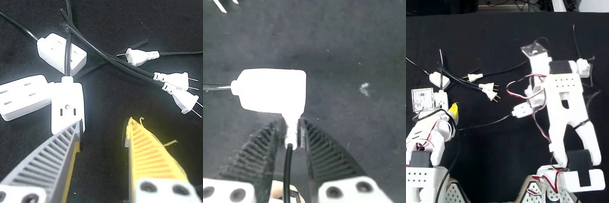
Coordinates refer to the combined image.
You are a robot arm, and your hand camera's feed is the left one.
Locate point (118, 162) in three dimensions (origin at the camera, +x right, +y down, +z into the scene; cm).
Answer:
(1.5, 5.7, 18.0)

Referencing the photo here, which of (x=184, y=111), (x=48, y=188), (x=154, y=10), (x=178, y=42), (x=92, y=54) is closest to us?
(x=48, y=188)

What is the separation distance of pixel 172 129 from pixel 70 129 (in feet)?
0.40

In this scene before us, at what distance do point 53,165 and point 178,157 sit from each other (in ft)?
0.47

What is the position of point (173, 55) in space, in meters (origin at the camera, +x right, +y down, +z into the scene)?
(0.092, -0.059, 0.244)

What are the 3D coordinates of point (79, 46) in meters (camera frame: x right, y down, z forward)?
(-0.026, -0.066, 0.231)

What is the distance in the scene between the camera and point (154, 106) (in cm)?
21.0

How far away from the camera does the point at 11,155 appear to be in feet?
0.56

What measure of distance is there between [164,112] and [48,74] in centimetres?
13.2

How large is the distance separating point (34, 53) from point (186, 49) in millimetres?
192

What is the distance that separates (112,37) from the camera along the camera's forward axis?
0.24 metres

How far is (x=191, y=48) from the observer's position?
0.25 metres

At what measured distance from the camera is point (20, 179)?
79 millimetres

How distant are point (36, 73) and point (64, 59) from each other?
0.124ft

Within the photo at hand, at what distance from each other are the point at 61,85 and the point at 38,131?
49 mm

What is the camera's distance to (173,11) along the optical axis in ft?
0.92

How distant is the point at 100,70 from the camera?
0.22 m

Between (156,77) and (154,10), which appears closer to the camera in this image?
(156,77)

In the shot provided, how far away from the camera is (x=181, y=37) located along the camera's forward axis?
0.26m

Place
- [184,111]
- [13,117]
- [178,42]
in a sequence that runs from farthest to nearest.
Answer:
[178,42], [184,111], [13,117]

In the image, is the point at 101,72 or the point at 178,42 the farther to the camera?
the point at 178,42

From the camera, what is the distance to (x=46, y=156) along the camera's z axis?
0.308 feet

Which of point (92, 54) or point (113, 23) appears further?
point (113, 23)
